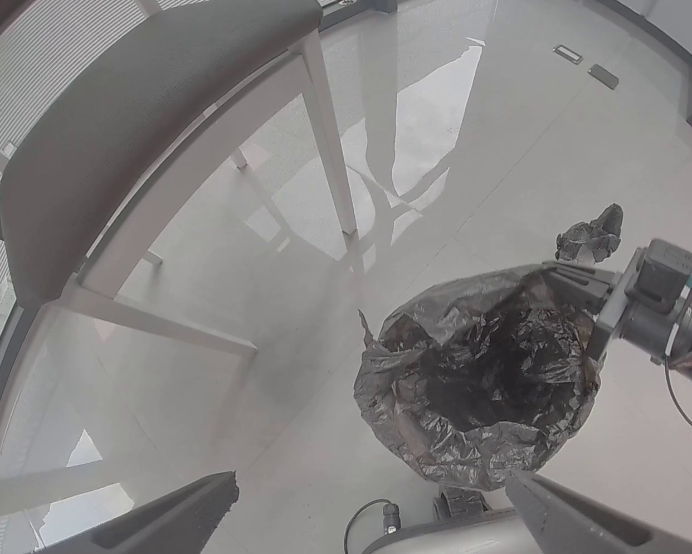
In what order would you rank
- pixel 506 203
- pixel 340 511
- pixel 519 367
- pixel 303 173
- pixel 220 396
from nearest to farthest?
1. pixel 519 367
2. pixel 340 511
3. pixel 220 396
4. pixel 506 203
5. pixel 303 173

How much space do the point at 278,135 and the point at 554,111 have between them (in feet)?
2.704

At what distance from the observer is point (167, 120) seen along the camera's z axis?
191 millimetres

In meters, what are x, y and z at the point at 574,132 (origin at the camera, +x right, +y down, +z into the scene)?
(0.663, -0.466, 0.689)

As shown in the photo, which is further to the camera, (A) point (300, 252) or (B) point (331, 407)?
(A) point (300, 252)

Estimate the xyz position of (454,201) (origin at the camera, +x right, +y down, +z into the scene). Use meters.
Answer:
(0.242, -0.177, 0.635)

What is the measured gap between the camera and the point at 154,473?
1.610ft

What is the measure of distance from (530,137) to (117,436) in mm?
1327

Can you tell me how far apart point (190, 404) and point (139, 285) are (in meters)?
0.347

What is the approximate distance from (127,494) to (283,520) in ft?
1.393

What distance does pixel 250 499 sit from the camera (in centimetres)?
45.4

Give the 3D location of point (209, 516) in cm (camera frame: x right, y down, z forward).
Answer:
(-4.5, 7.2, 6.5)

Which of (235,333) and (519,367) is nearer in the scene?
(519,367)

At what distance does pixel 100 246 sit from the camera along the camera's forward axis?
0.205 m

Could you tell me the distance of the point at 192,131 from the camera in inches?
8.85

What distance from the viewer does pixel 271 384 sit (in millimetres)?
535

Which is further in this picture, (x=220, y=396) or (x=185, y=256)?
(x=185, y=256)

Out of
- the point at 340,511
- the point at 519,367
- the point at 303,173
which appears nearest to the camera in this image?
the point at 519,367

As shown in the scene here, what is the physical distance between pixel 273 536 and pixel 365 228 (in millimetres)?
677

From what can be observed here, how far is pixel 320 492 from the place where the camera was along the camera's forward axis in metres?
0.448

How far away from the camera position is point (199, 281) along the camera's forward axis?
25.17 inches

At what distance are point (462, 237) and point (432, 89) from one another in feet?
1.681

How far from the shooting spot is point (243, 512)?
445mm
